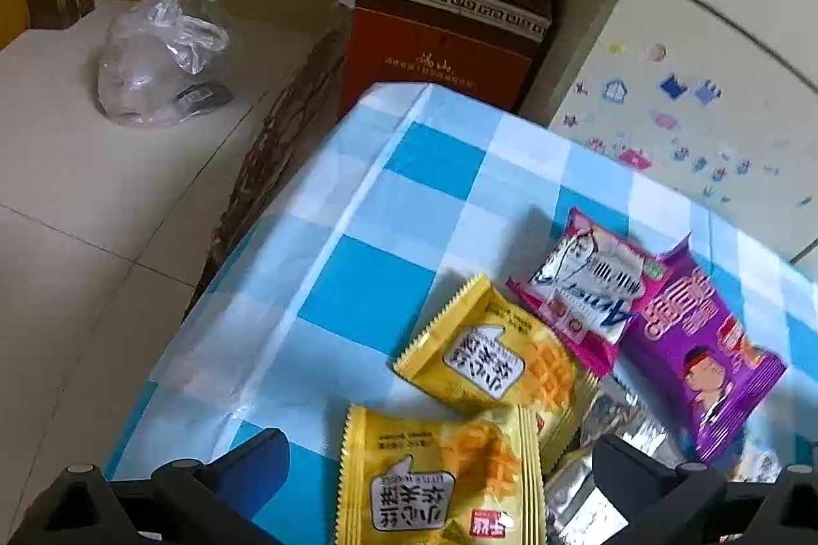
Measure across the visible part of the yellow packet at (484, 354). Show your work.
Actual size ~ 8.4 cm
Endpoints: (433, 319), (581, 420)
Size in pixels = sqrt((581 - 433)**2 + (420 - 319)**2) = 179 px
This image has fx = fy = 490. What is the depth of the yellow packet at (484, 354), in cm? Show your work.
Depth = focal length * actual size / size in pixels = 490 * 8.4 / 179 = 23.0 cm
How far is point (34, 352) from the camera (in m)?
0.408
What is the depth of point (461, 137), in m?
0.308
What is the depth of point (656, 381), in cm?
24.5
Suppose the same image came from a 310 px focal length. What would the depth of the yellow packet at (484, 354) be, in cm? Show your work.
Depth = focal length * actual size / size in pixels = 310 * 8.4 / 179 = 14.5 cm
